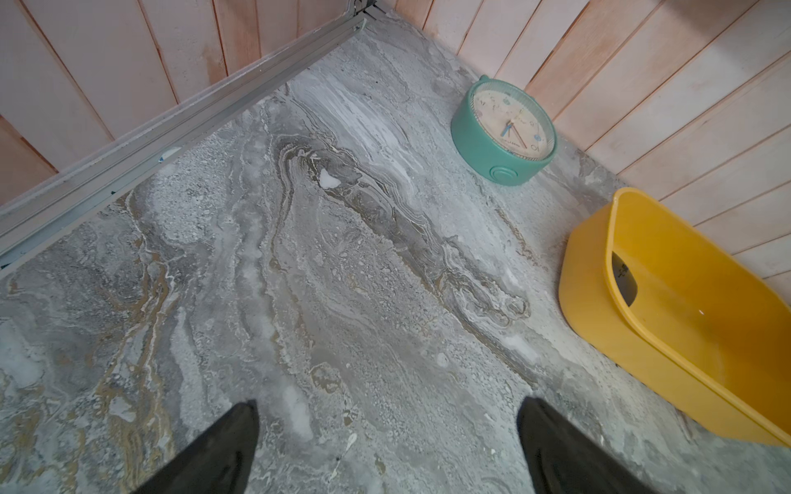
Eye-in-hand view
EE-frame delta to the green clock ... Right by 130 millimetres, up by 58 millimetres and forward by 271 millimetres
